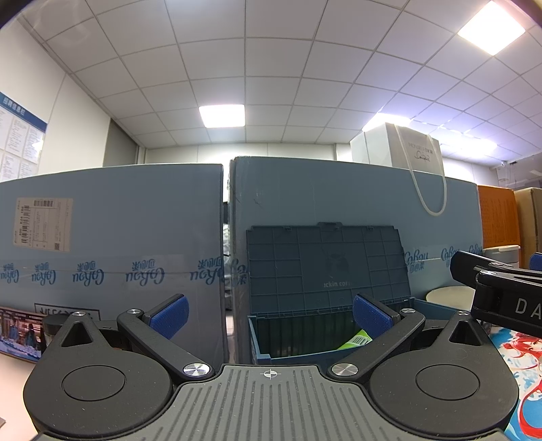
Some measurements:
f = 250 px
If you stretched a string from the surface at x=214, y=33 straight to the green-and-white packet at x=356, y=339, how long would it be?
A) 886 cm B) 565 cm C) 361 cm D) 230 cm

D)

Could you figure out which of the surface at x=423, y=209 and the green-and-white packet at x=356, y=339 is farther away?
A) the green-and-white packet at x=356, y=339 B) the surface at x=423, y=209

B)

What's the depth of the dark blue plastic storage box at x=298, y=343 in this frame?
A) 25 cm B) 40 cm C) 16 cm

A)

